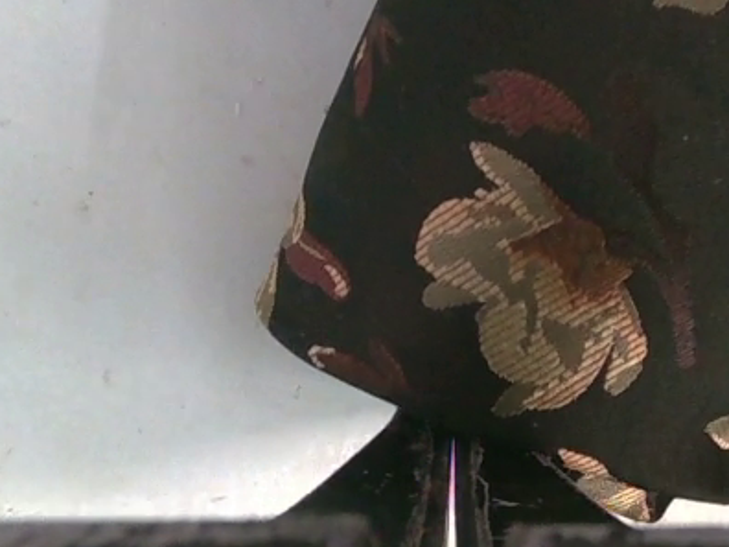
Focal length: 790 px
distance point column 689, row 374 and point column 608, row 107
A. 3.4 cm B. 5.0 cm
A.

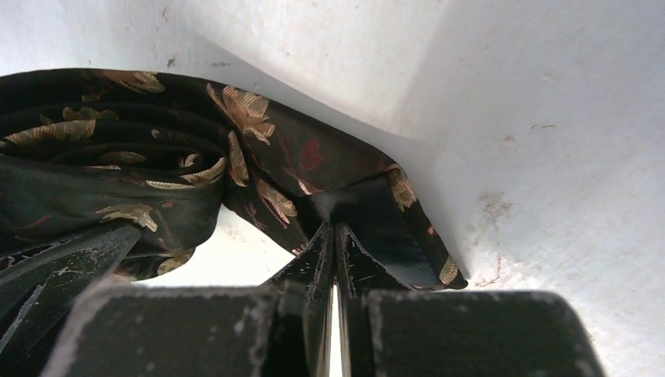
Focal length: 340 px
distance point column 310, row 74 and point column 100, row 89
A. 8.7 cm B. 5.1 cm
A.

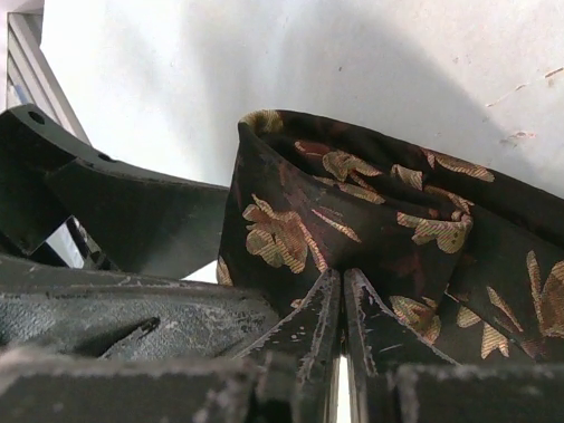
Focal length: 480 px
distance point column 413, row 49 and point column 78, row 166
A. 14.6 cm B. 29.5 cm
A.

